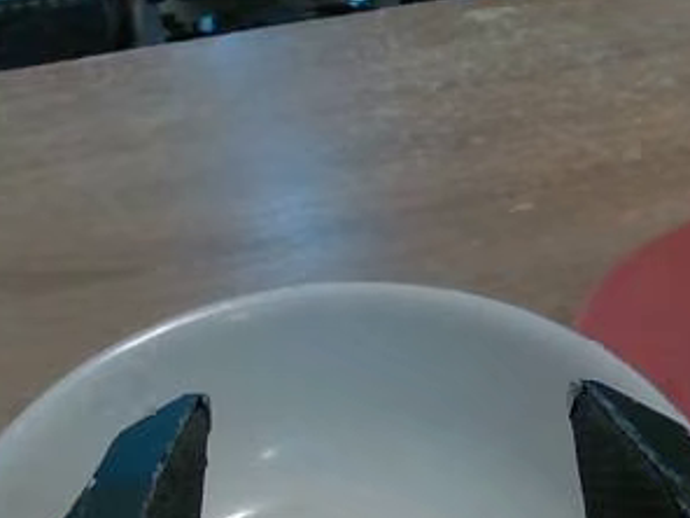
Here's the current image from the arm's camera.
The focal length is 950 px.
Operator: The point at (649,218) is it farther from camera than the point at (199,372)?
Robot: Yes.
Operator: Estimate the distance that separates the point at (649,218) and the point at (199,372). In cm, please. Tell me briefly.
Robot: They're about 19.6 centimetres apart.
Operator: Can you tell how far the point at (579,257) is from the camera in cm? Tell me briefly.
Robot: Approximately 33.8 centimetres.
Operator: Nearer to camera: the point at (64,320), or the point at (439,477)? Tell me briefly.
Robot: Going with the point at (439,477).
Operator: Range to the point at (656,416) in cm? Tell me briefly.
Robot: Its depth is about 9.7 centimetres.
